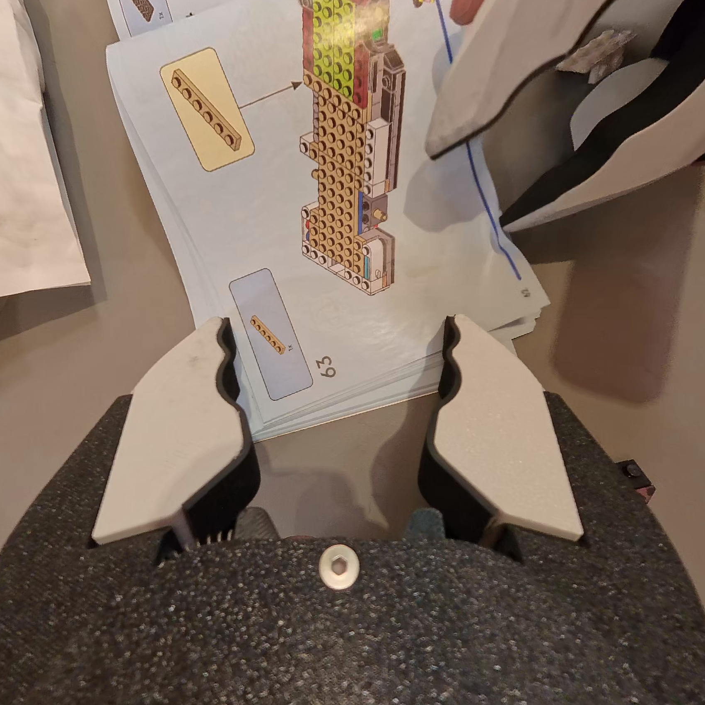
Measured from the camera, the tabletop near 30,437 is 0.134 meters away.
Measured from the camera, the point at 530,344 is 0.146 meters away.
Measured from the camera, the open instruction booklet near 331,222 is 0.136 meters away.
